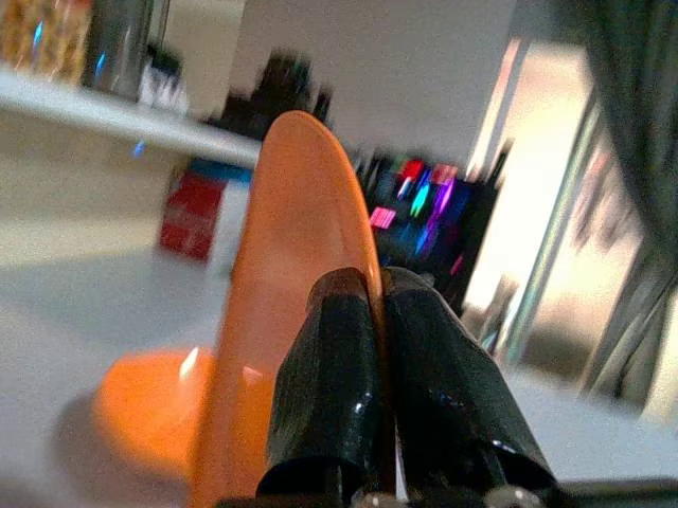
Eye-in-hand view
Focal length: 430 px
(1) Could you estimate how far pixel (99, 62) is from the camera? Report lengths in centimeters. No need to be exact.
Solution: About 78 cm.
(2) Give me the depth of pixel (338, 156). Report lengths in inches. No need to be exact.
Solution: About 4 in.
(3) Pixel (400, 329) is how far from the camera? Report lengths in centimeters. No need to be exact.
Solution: About 7 cm.
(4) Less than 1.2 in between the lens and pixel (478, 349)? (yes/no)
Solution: No.
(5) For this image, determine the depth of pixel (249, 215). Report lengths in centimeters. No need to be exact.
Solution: About 19 cm.
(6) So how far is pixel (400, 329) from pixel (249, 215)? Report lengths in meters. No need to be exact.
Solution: About 0.14 m.
